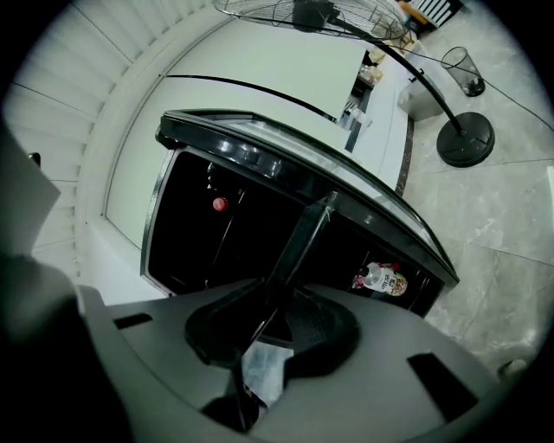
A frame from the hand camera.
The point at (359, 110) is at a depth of 29in.
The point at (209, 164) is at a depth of 10in.
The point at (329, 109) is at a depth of 33in.
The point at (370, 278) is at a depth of 13in.
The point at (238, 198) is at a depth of 12in.
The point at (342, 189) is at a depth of 7in.
